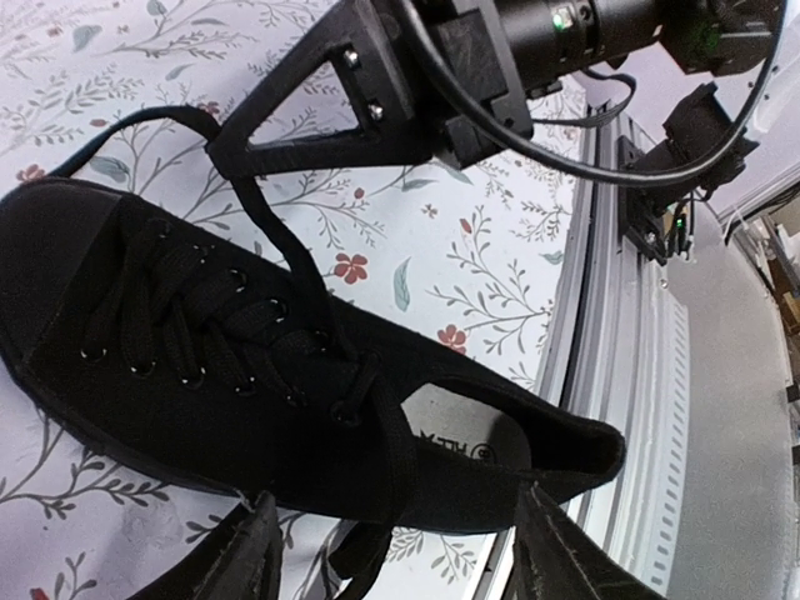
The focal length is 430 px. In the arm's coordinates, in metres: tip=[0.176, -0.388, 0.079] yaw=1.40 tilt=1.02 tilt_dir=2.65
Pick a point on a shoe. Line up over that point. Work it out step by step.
Shoe: pixel (204, 365)
Spot straight below the gripper: (349, 508)
Gap right in the image ≈ -0.048 m
Gap up in the image ≈ 0.037 m
Image right, in the arm's axes = (cos(yaw), sin(yaw)) = (cos(1.40), sin(1.40)) = (0.170, 0.985)
Image up, in the arm's axes = (-sin(yaw), cos(yaw)) = (-0.985, 0.170)
Move = gap right · image right + gap up · image up = -0.048 · (0.170, 0.985) + 0.037 · (-0.985, 0.170) = (-0.045, -0.041) m
Goal = tip + move = (0.176, -0.388) + (-0.045, -0.041) = (0.131, -0.429) m
Length of the move = √((-0.045)² + (-0.041)²) = 0.061 m
Lined up to begin with (within 0.02 m)? 0.061 ≥ 0.02, so no
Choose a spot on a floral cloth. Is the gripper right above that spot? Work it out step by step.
Floral cloth: pixel (445, 250)
Spot straight below the gripper: (349, 508)
Gap right in the image ≈ 0.067 m
Gap up in the image ≈ 0.137 m
Image right, in the arm's axes = (cos(yaw), sin(yaw)) = (cos(1.40), sin(1.40)) = (0.170, 0.985)
Image up, in the arm's axes = (-sin(yaw), cos(yaw)) = (-0.985, 0.170)
Move = gap right · image right + gap up · image up = 0.067 · (0.170, 0.985) + 0.137 · (-0.985, 0.170) = (-0.124, 0.089) m
Goal = tip + move = (0.176, -0.388) + (-0.124, 0.089) = (0.052, -0.299) m
Length of the move = √((-0.124)² + 0.089²) = 0.153 m
Lined up (within 0.02 m)? 0.153 ≥ 0.02, so no
